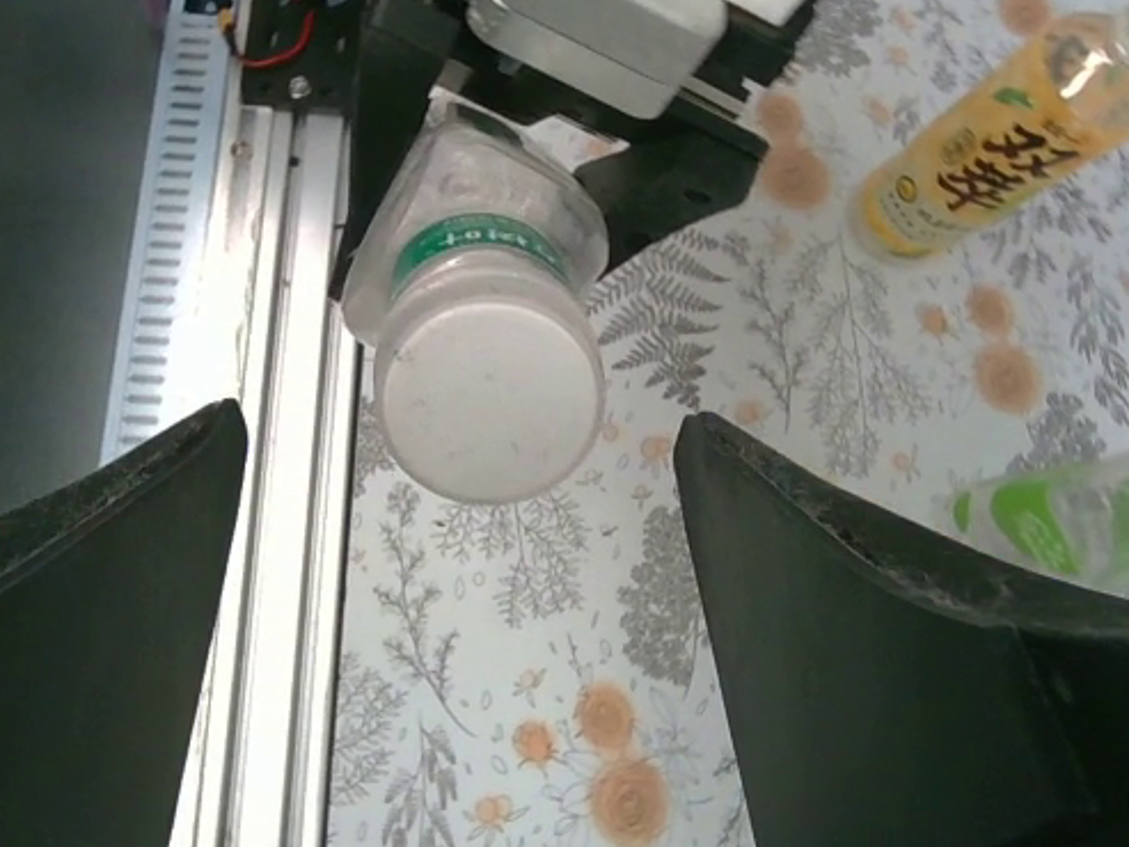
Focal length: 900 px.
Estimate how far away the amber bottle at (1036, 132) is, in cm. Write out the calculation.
True size ≈ 6.0 cm
Edges: (995, 69), (1066, 176)
Size in pixels = √((1066 − 995)² + (176 − 69)²) = 128 px
Depth = focal length × true size / size in pixels = 900 × 6.0 / 128 = 42.2 cm
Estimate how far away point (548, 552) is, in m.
0.478
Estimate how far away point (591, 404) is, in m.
0.151
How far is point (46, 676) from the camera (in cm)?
8.1
